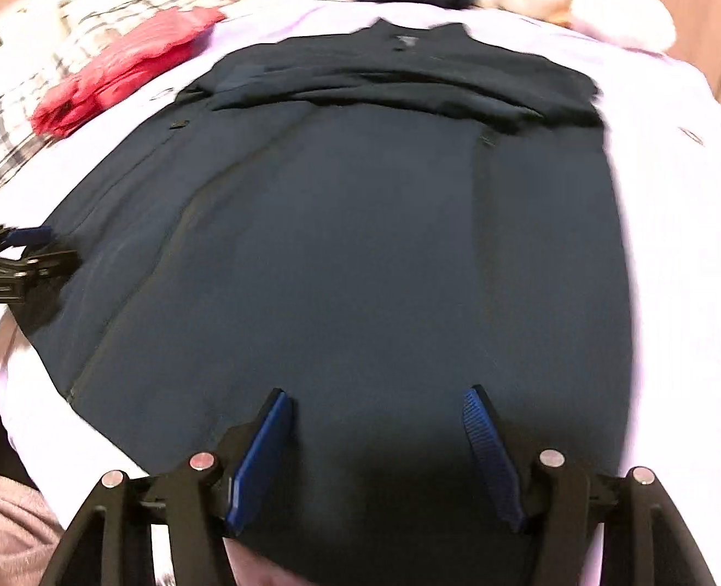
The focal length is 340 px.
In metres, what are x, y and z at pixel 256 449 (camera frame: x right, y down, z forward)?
(-0.028, 0.041, 0.080)

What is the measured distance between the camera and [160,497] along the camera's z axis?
0.201ft

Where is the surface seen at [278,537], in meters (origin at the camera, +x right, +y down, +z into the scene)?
(-0.030, 0.083, 0.091)

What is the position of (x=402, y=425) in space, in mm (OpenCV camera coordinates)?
(14, 46, 109)

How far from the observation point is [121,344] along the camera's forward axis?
0.448 feet

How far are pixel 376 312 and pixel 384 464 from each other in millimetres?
57

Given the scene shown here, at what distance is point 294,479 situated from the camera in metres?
0.10

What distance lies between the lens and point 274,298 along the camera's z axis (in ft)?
0.46

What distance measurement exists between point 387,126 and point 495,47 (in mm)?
326

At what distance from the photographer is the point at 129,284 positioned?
159 millimetres

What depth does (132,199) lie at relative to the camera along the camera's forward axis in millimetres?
211

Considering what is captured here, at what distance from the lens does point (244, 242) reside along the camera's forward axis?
6.36 inches

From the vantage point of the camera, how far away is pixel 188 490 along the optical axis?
0.200 feet

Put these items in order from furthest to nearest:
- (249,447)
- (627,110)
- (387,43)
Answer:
(387,43)
(627,110)
(249,447)

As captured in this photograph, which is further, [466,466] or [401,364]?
[401,364]

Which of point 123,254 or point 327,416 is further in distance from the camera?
point 123,254

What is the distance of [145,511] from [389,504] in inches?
2.97

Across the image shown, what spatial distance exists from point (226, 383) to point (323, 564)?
0.08 meters

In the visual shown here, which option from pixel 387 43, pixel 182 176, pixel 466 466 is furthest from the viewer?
pixel 387 43

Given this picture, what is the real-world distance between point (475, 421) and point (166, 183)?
24.6 cm

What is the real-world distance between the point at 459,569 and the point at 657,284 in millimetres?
187

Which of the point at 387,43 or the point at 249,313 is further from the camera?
the point at 387,43

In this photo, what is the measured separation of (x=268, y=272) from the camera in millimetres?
148
